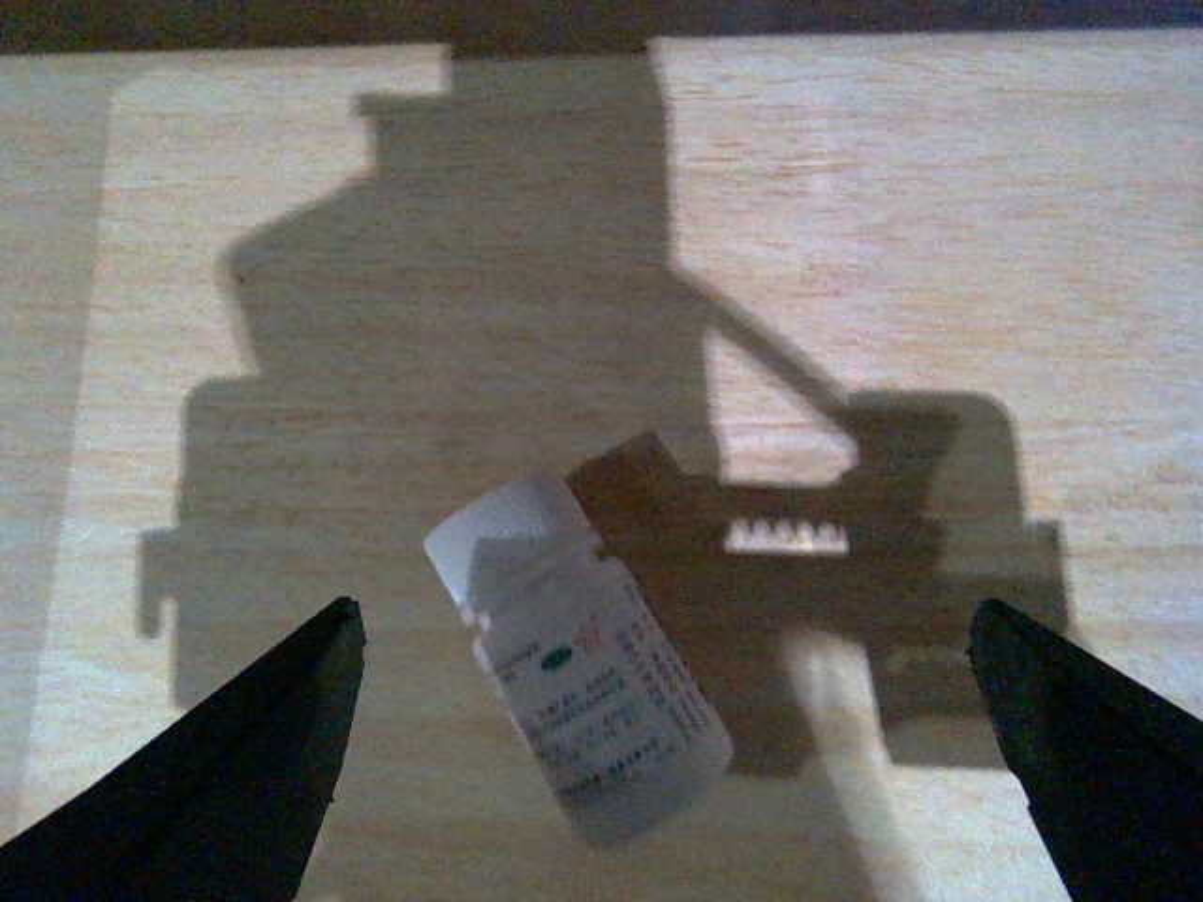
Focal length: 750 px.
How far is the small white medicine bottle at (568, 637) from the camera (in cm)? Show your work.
True span ≈ 5.3 cm
Edge pixels: (487, 495), (670, 814)
Span in pixels = √((670 − 487)² + (814 − 495)²) = 368 px
Distance from the camera = focal length × true span / span in pixels = 750 × 5.3 / 368 = 10.8 cm
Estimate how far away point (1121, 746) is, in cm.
7.6
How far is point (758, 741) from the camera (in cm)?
13.0
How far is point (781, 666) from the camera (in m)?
0.132
